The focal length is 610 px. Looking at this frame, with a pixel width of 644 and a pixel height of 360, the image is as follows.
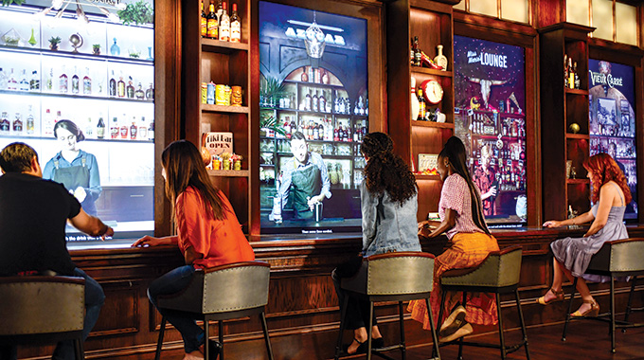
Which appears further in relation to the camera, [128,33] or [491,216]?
[491,216]

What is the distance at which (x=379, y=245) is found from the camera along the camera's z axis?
3816 mm

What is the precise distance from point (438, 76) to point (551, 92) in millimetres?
1496

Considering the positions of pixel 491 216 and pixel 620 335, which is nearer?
pixel 620 335

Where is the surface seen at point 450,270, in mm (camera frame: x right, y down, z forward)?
(872, 614, 4113)

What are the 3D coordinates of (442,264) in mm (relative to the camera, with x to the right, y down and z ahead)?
(851, 598, 4270)

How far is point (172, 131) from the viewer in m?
4.50

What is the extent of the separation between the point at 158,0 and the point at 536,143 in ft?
13.8

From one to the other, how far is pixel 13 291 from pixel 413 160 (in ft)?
12.7

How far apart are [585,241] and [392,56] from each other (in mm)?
2353

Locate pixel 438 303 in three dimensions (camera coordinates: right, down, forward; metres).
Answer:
(0.83, 0.88, 4.32)

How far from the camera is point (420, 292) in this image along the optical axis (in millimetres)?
3664

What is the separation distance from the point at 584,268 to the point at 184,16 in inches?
152

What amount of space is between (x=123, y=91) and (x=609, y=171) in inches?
158

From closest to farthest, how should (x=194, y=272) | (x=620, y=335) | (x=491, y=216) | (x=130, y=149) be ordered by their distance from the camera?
(x=194, y=272) → (x=130, y=149) → (x=620, y=335) → (x=491, y=216)

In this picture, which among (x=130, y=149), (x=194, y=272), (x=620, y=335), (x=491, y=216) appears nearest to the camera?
(x=194, y=272)

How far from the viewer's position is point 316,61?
5.25m

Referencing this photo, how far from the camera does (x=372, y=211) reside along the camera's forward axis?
381cm

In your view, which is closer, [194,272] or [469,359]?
[194,272]

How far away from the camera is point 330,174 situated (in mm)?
5301

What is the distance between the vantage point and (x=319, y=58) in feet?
17.3

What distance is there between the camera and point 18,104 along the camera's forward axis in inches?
158

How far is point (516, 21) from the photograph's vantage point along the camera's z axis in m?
6.53
